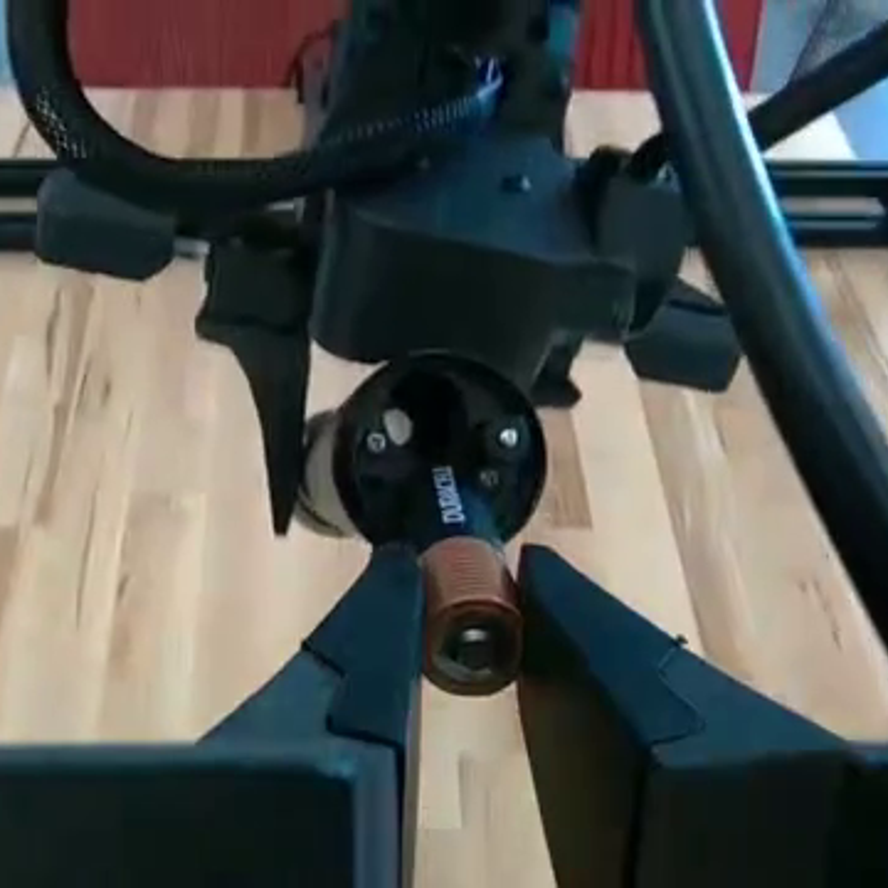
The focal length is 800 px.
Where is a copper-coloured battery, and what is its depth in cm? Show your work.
Pixel: (469, 612)
Edge pixels: (472, 538), (472, 694)
Size in the image = 694 − 538 = 156 px
Physical size ≈ 2.0 cm
Distance from the camera = focal length × physical size / size in the image = 800 × 2.0 / 156 = 10.3 cm
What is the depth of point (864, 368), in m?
0.519
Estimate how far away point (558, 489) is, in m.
0.467
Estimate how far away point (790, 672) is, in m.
0.412
